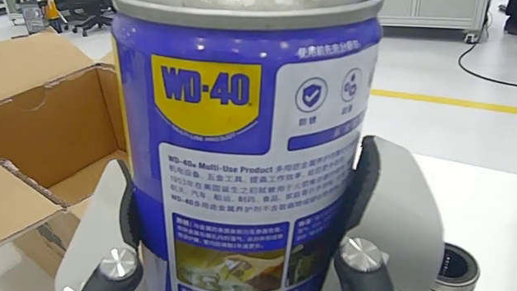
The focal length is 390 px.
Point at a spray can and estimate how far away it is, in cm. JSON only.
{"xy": [240, 208], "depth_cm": 9.1}
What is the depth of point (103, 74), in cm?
60.7
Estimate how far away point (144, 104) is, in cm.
8.6
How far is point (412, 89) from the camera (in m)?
2.414
